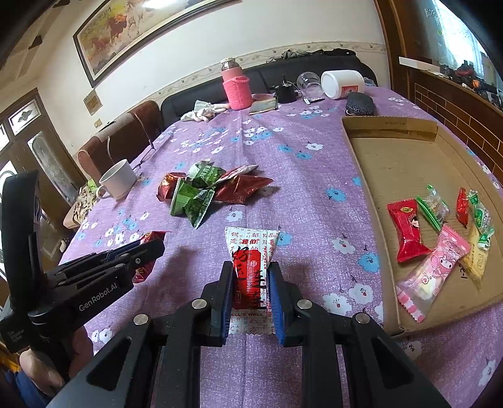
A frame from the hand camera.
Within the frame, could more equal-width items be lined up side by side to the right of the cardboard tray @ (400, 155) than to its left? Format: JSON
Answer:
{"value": "no"}
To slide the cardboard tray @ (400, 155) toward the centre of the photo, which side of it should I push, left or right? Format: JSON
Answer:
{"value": "right"}
